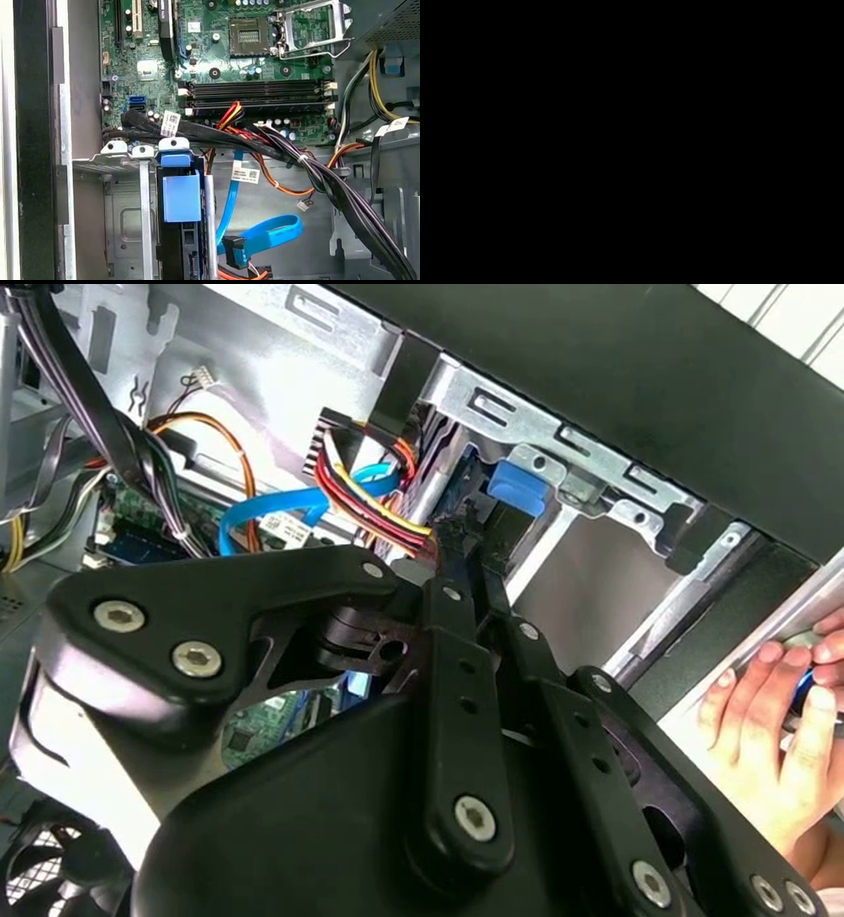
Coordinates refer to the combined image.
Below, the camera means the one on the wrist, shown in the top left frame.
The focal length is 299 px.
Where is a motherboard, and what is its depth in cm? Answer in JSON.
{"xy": [240, 57], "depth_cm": 31.2}
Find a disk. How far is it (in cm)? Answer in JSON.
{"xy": [182, 199], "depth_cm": 16.9}
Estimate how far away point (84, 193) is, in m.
0.253
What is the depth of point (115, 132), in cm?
26.9
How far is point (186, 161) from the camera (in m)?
0.167
